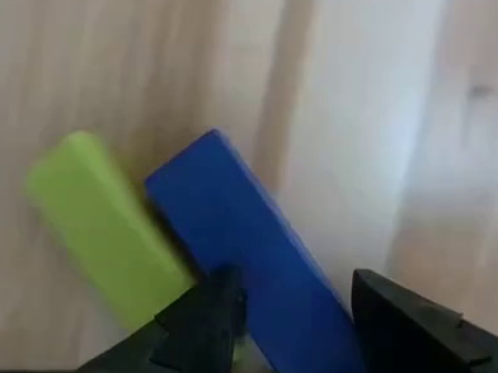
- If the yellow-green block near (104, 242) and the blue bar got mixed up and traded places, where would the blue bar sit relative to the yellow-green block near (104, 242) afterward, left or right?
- left
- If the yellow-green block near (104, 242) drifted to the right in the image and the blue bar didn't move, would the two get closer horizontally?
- yes
